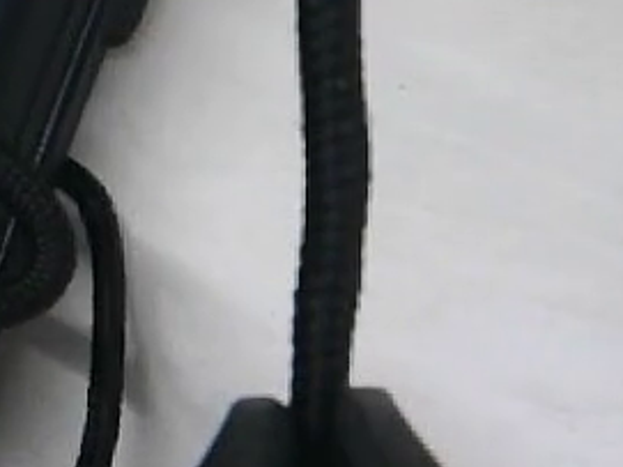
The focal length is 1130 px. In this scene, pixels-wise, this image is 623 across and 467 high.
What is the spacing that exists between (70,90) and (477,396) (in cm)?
10.6

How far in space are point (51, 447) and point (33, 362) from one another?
0.062 ft

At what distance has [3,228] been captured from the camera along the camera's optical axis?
0.630 ft

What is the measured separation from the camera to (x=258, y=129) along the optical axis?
0.831 feet

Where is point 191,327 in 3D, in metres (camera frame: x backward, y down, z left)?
(-0.246, 0.021, 0.026)

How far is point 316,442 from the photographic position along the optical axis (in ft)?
0.373

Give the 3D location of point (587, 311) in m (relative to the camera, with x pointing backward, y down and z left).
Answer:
(-0.242, 0.016, -0.058)

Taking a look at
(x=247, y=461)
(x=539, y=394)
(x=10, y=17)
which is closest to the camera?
(x=247, y=461)

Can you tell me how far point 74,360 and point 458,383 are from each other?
83 mm

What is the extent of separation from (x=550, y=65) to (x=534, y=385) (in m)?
0.070

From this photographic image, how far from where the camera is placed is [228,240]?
249 mm

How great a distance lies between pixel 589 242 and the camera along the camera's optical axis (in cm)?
24.5

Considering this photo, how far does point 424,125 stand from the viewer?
0.825ft

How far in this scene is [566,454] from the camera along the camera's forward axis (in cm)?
23.7

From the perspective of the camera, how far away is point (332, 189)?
0.112 m

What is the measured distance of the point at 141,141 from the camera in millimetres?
255

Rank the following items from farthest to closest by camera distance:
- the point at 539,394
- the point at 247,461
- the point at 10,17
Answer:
the point at 539,394, the point at 10,17, the point at 247,461

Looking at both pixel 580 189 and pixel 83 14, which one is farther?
pixel 580 189

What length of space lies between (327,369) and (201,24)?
16.0 cm

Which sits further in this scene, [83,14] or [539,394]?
[539,394]

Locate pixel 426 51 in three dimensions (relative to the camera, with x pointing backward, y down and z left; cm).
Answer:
(-25.5, -4.1, -2.6)

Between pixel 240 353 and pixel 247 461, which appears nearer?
pixel 247 461
